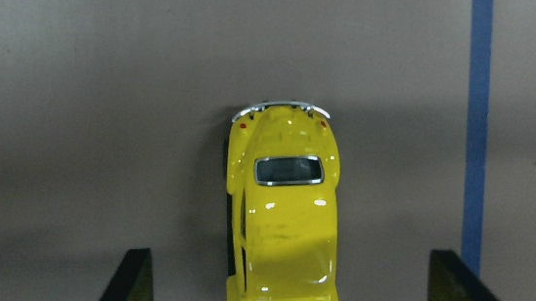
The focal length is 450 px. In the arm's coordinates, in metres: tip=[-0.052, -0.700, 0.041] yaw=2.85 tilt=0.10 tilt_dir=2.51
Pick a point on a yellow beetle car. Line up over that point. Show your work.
Yellow beetle car: pixel (282, 164)
Spot straight below the gripper: (285, 258)
Gap right in the image ≈ 0.000 m
Gap up in the image ≈ 0.031 m
Image right, in the arm's axes = (cos(yaw), sin(yaw)) = (cos(2.85), sin(2.85)) = (-0.958, 0.287)
Image up, in the arm's axes = (-sin(yaw), cos(yaw)) = (-0.287, -0.958)
Move = gap right × image right + gap up × image up = 0.000 × (-0.958, 0.287) + 0.031 × (-0.287, -0.958) = (-0.009, -0.030) m
Target = tip + move = (-0.052, -0.700) + (-0.009, -0.030) = (-0.061, -0.730) m
Length of the move = √((-0.009)² + (-0.030)²) = 0.031 m
Lined up already (within 0.02 m)? 0.031 ≥ 0.02, so no
